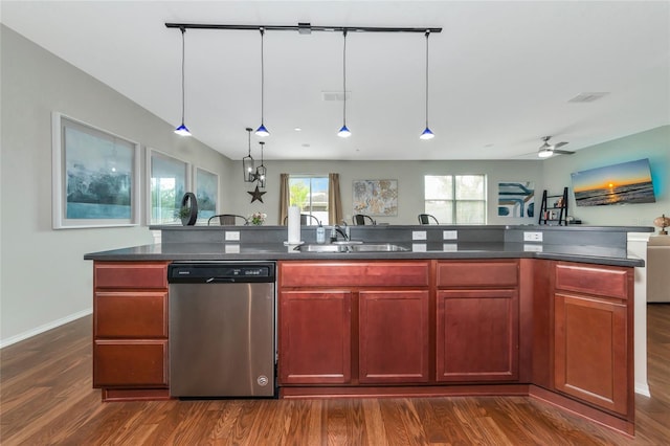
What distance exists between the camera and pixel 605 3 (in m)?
2.10

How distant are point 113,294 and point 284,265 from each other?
40.9 inches

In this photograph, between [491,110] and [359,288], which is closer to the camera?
[359,288]

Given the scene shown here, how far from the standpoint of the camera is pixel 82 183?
3.19 m

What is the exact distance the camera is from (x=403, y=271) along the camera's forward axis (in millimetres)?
1778

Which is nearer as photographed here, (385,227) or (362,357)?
(362,357)

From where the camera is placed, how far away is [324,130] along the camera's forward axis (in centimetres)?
507

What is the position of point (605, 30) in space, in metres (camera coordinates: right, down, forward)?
(2.25, -1.60, 2.39)

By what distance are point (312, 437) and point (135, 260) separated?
143 centimetres

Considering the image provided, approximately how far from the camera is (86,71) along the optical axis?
316cm

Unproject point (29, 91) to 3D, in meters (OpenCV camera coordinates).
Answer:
(-2.83, -1.22, 2.67)

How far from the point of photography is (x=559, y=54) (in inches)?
108

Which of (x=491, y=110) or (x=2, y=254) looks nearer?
(x=2, y=254)

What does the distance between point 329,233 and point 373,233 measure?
431 millimetres

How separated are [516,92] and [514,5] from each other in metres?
1.71

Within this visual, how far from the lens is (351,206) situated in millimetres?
7727

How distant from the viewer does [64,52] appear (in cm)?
279

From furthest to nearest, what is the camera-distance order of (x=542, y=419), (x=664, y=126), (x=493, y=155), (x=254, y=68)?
(x=493, y=155) → (x=664, y=126) → (x=254, y=68) → (x=542, y=419)

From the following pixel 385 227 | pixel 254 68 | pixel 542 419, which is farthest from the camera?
pixel 254 68

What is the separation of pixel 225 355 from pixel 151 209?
11.4 feet

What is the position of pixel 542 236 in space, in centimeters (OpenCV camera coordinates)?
(162, 10, 224)

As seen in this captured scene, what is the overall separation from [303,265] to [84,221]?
3003 millimetres

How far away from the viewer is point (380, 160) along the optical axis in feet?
25.4
